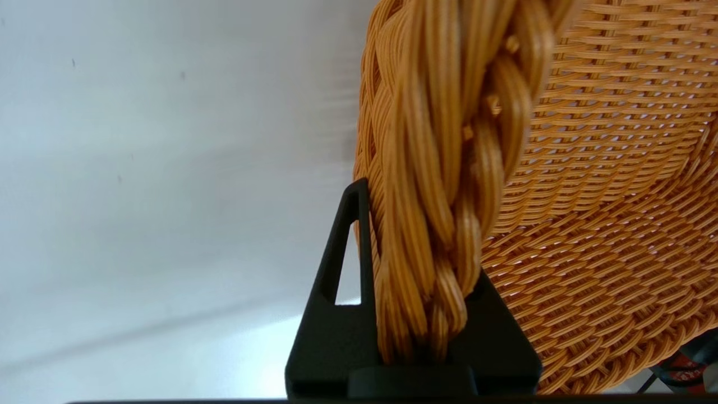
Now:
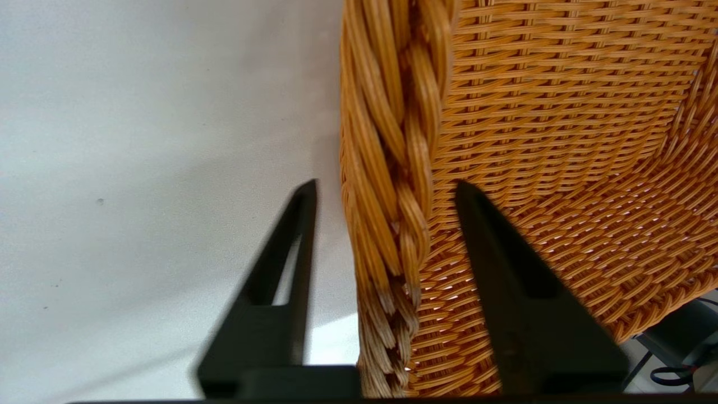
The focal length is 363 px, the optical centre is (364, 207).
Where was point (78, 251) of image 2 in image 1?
[152, 129]
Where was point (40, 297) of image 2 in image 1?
[113, 171]
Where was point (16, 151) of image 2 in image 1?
[119, 15]
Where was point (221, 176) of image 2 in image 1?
[285, 74]
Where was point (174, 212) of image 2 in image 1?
[239, 104]
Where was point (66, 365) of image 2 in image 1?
[123, 251]
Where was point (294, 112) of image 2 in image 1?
[355, 20]
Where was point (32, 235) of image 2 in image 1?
[117, 105]
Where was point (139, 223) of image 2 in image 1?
[208, 109]
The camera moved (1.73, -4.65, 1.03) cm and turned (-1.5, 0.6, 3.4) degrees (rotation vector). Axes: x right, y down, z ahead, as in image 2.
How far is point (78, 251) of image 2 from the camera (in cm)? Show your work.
Match in image 1: (152, 129)
Lens distortion: small
Without the rotation = (152, 129) rotated by (1.5, -0.6, -3.4) degrees = (141, 131)
Parallax in y = 131 - 251 = -120 px
Pixels from centre = 131 - 207 = -76 px
Depth = (focal length · move down - pixels from centre · move ahead) / parallax = (363 · (-4.65) - (-76) · 1.03) / (-120) = (-1687.95 - (-78.28)) / (-120) = -1609.67 / (-120) = 13.4 cm
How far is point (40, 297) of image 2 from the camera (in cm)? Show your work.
Match in image 1: (113, 171)
Lens distortion: small
Without the rotation = (113, 171) rotated by (1.5, -0.6, -3.4) degrees = (105, 176)
Parallax in y = 176 - 297 = -121 px
Pixels from centre = 176 - 207 = -31 px
Depth = (focal length · move down - pixels from centre · move ahead) / parallax = (363 · (-4.65) - (-31) · 1.03) / (-121) = (-1687.95 - (-31.93)) / (-121) = -1656.02 / (-121) = 13.7 cm
